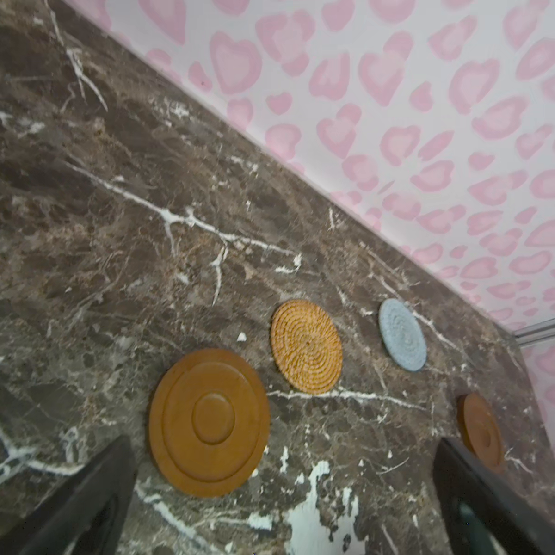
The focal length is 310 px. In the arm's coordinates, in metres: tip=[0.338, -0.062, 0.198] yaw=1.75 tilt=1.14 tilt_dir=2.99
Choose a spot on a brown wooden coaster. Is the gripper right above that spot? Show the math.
Brown wooden coaster: at (207, 422)
Spot straight below the gripper: (126, 478)
Offset right in the picture ≈ 0.055 m
Offset up in the picture ≈ 0.038 m
Picture right, in the arm's axes = (cos(yaw), sin(yaw)) = (cos(1.75), sin(1.75)) = (-0.178, 0.984)
Picture up, in the arm's axes = (-sin(yaw), cos(yaw)) = (-0.984, -0.178)
Move = offset right × picture right + offset up × picture up = 0.055 × (-0.178, 0.984) + 0.038 × (-0.984, -0.178) = (-0.047, 0.047) m
Goal = tip + move = (0.338, -0.062) + (-0.047, 0.047) = (0.291, -0.015) m
Distance to move = √((-0.047)² + 0.047²) = 0.066 m
Lined up (within 0.02 m)? 0.066 ≥ 0.02, so no
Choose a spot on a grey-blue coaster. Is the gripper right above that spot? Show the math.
Grey-blue coaster: at (399, 326)
Spot straight below the gripper: (126, 478)
Offset right in the picture ≈ 0.353 m
Offset up in the picture ≈ 0.192 m
Picture right, in the arm's axes = (cos(yaw), sin(yaw)) = (cos(1.75), sin(1.75)) = (-0.178, 0.984)
Picture up, in the arm's axes = (-sin(yaw), cos(yaw)) = (-0.984, -0.178)
Move = offset right × picture right + offset up × picture up = 0.353 × (-0.178, 0.984) + 0.192 × (-0.984, -0.178) = (-0.252, 0.313) m
Goal = tip + move = (0.338, -0.062) + (-0.252, 0.313) = (0.086, 0.251) m
Distance to move = √((-0.252)² + 0.313²) = 0.402 m
Lined up (within 0.02 m)? 0.402 ≥ 0.02, so no
